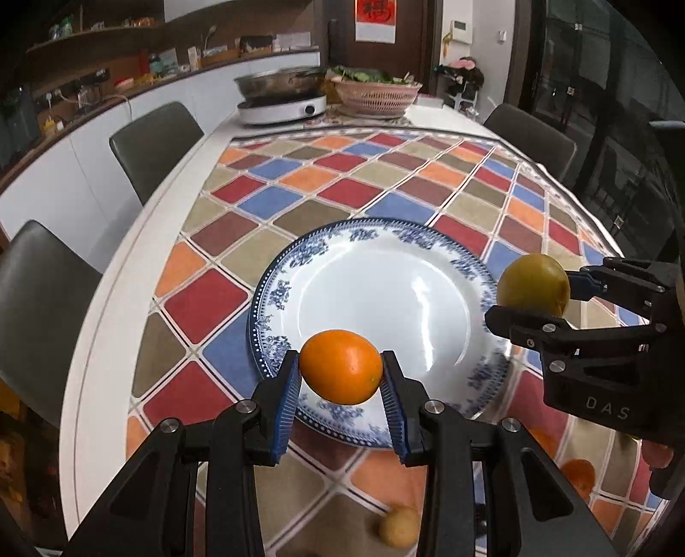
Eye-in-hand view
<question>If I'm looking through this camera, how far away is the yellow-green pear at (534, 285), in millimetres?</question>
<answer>112 mm</answer>
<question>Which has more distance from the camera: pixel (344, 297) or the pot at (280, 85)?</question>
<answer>the pot at (280, 85)</answer>
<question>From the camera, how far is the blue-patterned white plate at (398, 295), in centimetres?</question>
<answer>22.0 cm</answer>
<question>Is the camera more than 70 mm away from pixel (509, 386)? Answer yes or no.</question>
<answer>yes</answer>
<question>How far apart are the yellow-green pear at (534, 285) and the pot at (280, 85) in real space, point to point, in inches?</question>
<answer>26.0 in</answer>
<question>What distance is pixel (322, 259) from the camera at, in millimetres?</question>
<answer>243 mm</answer>
